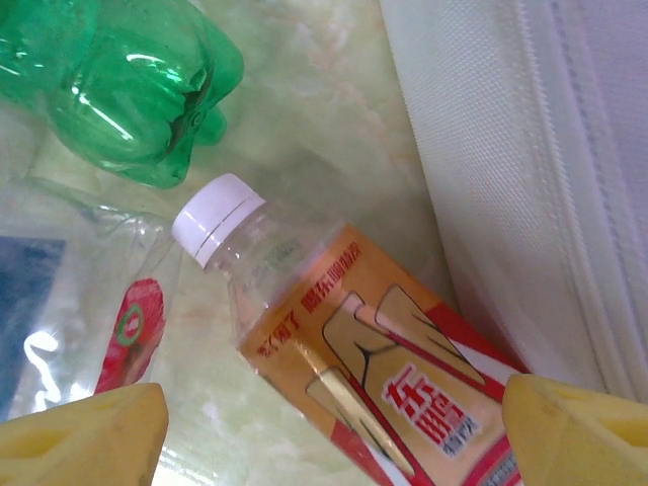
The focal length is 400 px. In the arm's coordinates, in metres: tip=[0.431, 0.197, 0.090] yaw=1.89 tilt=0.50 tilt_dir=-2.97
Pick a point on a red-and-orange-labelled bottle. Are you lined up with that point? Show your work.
Red-and-orange-labelled bottle: pixel (375, 354)
Where the gripper would land: (329, 379)
Error right in the image: about 0.013 m
Error up in the image: about 0.006 m
Image right, in the arm's axes = (cos(yaw), sin(yaw)) = (cos(1.89), sin(1.89)) = (-0.314, 0.949)
Image up, in the arm's axes = (-sin(yaw), cos(yaw)) = (-0.949, -0.314)
Move = error right * image right + error up * image up = 0.013 * (-0.314, 0.949) + 0.006 * (-0.949, -0.314) = (-0.010, 0.010) m
Target = tip + move = (0.431, 0.197) + (-0.010, 0.010) = (0.421, 0.207) m
Distance to move = sqrt((-0.010)^2 + 0.010^2) = 0.014 m
Lined up (within 0.02 m)? 0.014 < 0.02, so yes
